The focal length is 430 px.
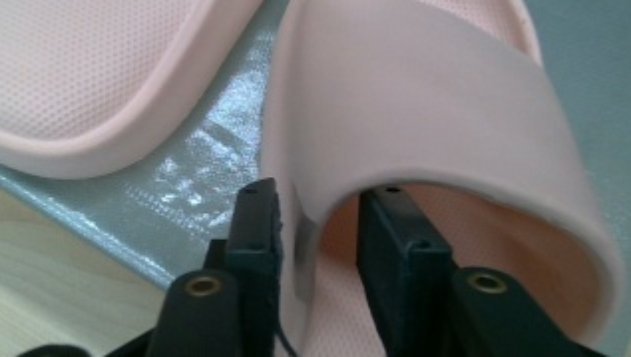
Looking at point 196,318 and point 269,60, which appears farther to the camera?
point 269,60

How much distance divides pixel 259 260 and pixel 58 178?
10.3 cm

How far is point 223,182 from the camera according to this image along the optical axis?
16.1cm

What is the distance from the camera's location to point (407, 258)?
7.3cm

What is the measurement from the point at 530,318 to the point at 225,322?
0.04 meters

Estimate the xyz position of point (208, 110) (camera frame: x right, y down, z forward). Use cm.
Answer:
(-4.2, -2.6, 16.7)

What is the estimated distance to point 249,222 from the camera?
0.08 m

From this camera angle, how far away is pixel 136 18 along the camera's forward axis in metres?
0.14

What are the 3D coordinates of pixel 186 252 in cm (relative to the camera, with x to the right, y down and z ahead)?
(-4.6, 2.6, 15.1)

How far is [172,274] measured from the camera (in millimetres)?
147

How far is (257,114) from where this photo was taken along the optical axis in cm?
17.0

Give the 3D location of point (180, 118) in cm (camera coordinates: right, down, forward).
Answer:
(-5.0, -2.2, 15.7)

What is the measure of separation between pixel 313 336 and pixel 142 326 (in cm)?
25.1

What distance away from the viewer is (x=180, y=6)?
0.491 ft

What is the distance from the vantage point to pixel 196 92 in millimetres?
160

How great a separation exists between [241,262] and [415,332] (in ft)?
0.10

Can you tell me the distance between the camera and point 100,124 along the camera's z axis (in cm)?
13.5

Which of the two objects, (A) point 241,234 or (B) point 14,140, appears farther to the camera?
(B) point 14,140

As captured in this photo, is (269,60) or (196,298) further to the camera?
(269,60)

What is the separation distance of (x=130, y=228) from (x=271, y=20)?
0.10 m

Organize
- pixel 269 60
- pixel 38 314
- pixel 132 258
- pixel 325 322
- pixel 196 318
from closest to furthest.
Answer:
pixel 196 318
pixel 325 322
pixel 132 258
pixel 269 60
pixel 38 314

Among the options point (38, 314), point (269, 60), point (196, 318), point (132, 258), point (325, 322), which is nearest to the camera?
point (196, 318)

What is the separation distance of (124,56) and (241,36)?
5.3 cm
